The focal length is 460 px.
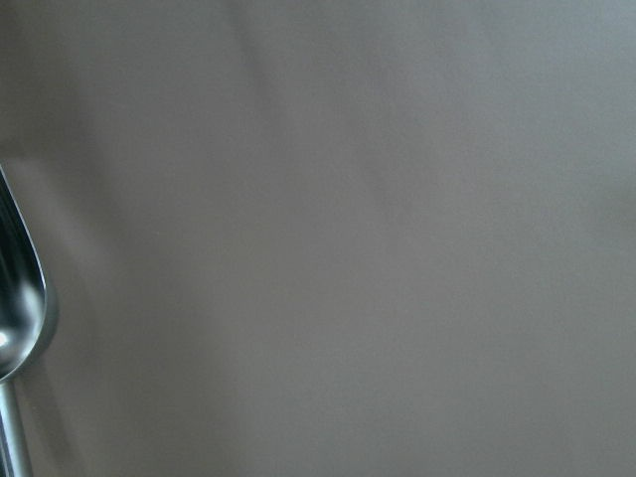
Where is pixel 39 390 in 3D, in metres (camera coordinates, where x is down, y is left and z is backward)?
(0.102, 0.187, -0.306)

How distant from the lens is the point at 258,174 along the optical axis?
0.299m

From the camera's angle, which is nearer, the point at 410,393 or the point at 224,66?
the point at 224,66

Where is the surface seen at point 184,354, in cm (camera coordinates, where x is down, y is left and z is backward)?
(7.8, 9.0, -30.7)

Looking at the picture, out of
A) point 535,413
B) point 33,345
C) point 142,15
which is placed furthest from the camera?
point 535,413

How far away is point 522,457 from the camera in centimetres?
31.9

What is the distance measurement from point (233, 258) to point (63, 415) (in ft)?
0.514

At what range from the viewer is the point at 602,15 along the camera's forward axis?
29.7 centimetres

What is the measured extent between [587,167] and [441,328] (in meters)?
0.144

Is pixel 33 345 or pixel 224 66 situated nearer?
pixel 33 345

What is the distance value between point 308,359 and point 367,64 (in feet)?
0.649

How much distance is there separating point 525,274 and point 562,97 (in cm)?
11.9

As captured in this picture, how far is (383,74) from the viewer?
0.296 m

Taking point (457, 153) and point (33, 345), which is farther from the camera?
point (457, 153)

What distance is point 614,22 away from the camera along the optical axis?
0.298 m

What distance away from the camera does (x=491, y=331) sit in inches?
12.27

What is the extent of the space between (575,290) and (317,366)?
0.598ft

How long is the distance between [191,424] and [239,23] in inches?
10.48

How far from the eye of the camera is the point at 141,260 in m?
0.301

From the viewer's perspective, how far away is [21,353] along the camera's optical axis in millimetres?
272

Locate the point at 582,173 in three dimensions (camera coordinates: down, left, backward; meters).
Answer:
(-0.042, -0.175, -0.305)

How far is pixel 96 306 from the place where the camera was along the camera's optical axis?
0.303 meters

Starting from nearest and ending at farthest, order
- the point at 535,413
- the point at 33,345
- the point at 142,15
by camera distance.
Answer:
the point at 33,345 < the point at 142,15 < the point at 535,413
